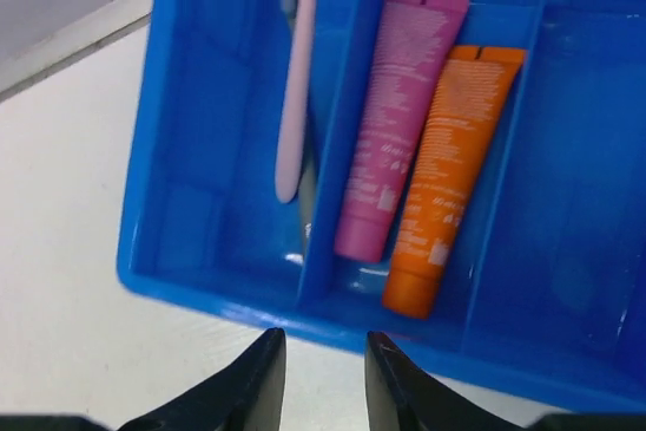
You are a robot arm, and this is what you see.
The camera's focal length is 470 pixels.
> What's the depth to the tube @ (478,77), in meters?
0.244 meters
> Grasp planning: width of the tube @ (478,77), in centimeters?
3.2 centimeters
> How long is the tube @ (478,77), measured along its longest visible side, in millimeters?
148 millimeters
